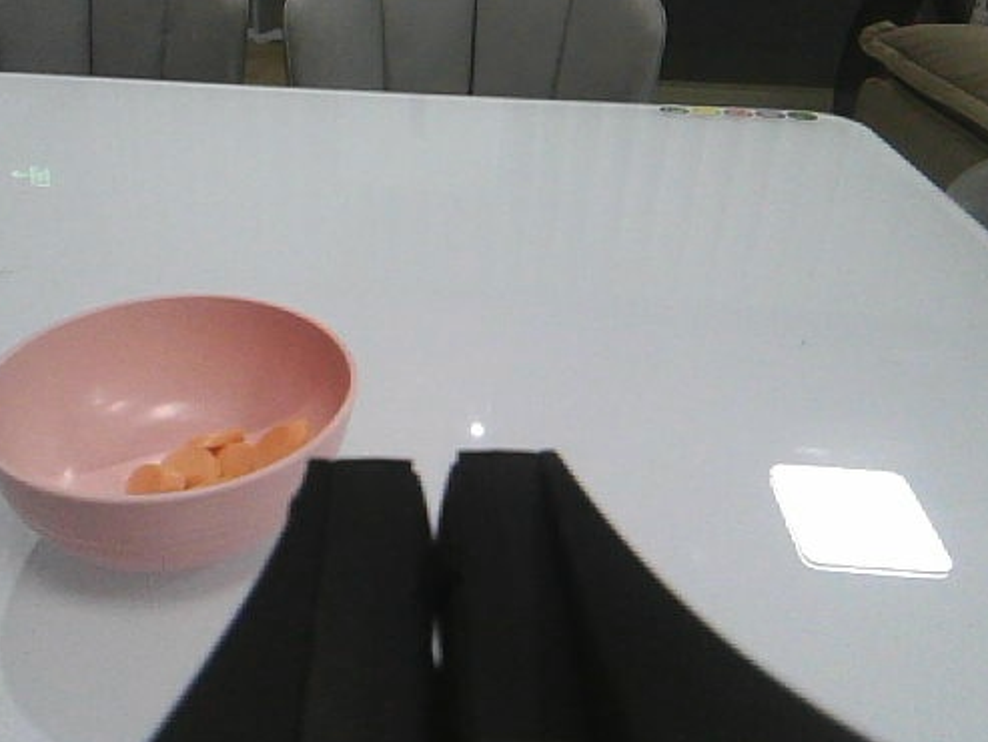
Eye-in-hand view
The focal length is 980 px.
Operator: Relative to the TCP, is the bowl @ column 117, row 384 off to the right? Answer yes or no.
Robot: No
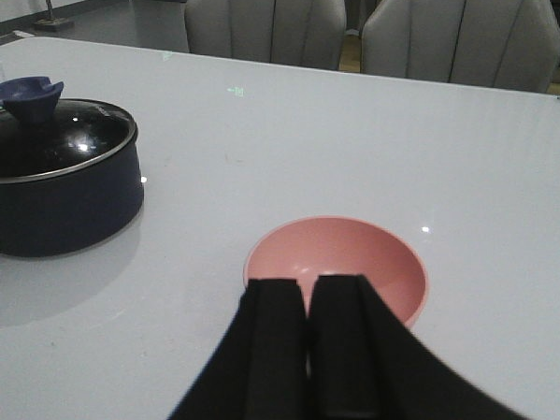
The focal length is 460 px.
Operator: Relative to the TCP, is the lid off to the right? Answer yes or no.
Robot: No
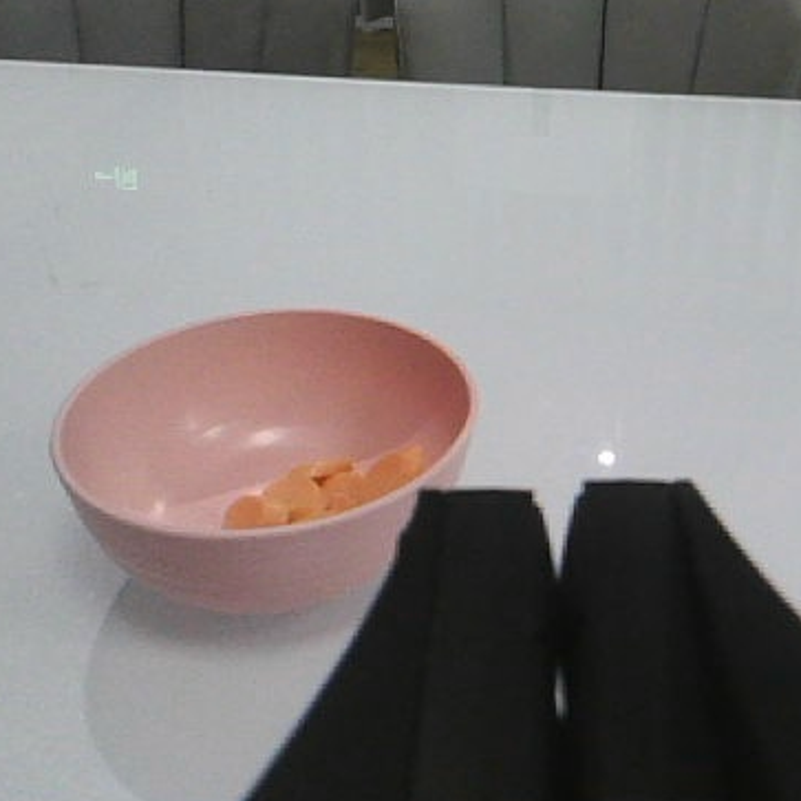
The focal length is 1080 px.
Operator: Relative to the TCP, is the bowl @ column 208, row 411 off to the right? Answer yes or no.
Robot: No
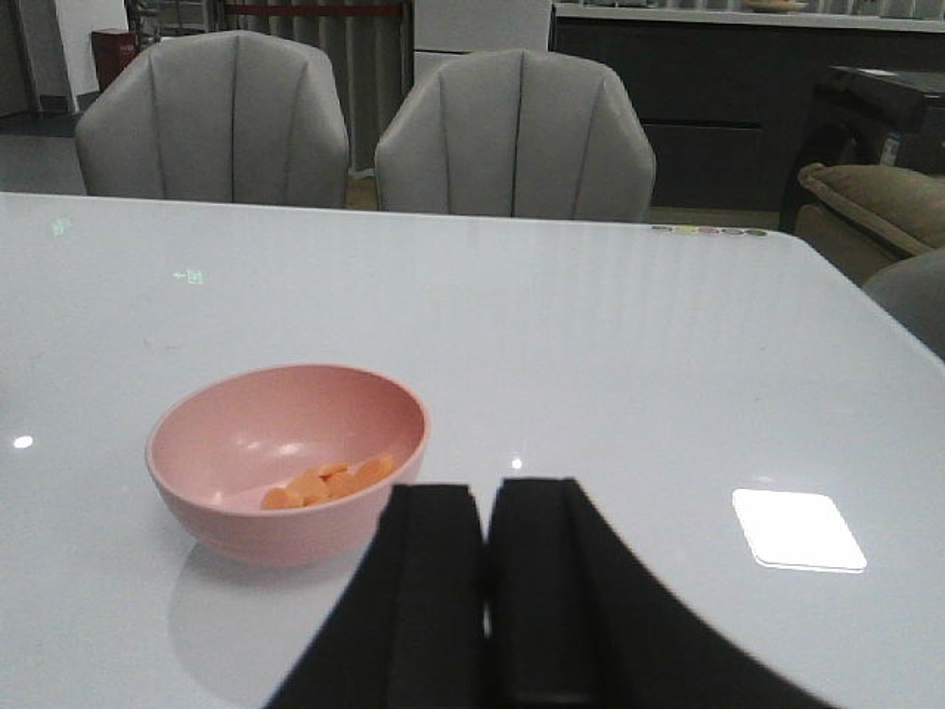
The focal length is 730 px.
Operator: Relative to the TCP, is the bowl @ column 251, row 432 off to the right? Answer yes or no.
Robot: No
